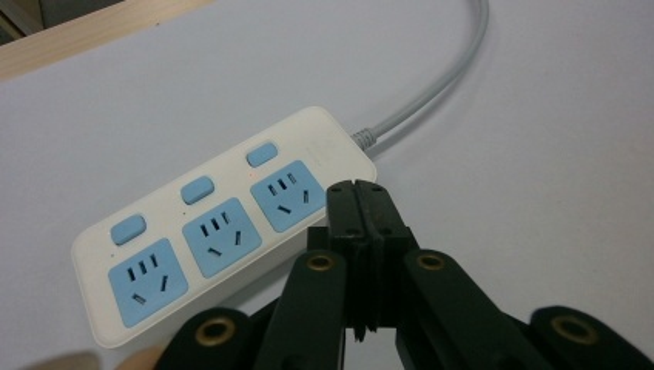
[INFO] closer: the white plastic power strip near (219,224) or point (528,36): the white plastic power strip near (219,224)
[INFO] lens-to-point (173,150) distance: 24.3 centimetres
[INFO] point (295,147) depth (from camera): 20.2 centimetres
[INFO] camera proximity point (167,232) vs point (85,142): point (167,232)
[INFO] point (139,76) camera depth: 28.3 centimetres
[INFO] distance from point (167,232) to the white plastic power strip near (219,224): 2.9 centimetres
[INFO] Distance (point (295,147), point (528,36)): 22.9 centimetres
